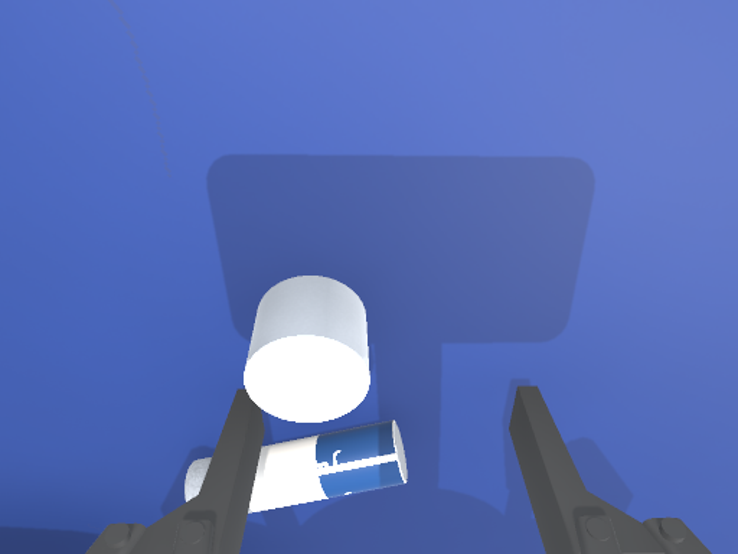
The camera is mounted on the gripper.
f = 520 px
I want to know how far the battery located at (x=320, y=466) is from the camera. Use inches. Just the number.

5.8

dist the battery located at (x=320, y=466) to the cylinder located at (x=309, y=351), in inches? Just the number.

2.1

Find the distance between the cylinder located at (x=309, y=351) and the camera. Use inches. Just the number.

4.4

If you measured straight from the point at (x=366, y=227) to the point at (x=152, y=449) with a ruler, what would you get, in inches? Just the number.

4.1

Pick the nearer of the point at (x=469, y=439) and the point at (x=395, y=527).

point at (x=469, y=439)

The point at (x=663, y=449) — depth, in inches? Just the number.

6.9

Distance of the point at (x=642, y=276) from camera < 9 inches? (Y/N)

Y

